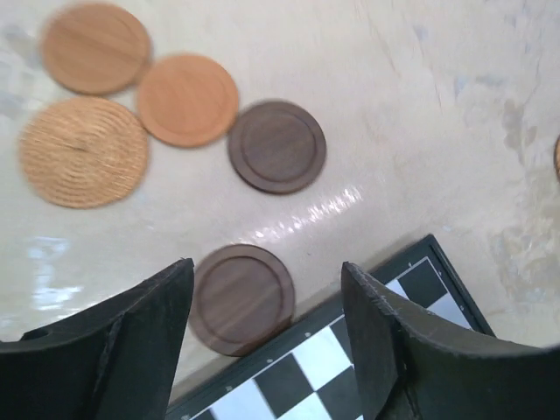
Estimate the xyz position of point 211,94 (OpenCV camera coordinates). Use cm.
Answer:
(-6.7, -10.8, 30.8)

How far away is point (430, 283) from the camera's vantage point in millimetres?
295

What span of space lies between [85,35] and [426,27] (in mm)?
344

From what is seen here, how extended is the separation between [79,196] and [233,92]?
6.25 inches

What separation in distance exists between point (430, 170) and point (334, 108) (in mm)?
114

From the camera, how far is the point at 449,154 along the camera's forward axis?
34.6cm

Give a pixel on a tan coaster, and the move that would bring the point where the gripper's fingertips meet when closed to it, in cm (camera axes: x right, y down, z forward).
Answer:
[94,46], offset (-16.1, -17.1, 15.0)

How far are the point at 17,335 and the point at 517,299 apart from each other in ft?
1.424

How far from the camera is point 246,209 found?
0.300 meters

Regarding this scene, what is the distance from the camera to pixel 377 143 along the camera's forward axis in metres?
0.334

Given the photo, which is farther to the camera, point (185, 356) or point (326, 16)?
point (326, 16)

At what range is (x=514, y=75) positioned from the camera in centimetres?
38.0

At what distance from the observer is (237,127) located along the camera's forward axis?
306mm

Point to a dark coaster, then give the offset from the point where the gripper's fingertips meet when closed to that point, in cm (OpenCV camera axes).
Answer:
(276, 146), offset (0.0, -8.4, 16.2)

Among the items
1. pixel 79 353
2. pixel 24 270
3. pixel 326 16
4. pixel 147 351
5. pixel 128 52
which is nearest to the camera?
pixel 79 353

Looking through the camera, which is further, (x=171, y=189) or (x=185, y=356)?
(x=171, y=189)

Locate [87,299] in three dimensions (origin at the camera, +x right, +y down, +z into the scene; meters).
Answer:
(-0.156, 0.068, 0.266)

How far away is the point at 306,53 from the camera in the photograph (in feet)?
1.113

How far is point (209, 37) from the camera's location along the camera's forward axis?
0.325m
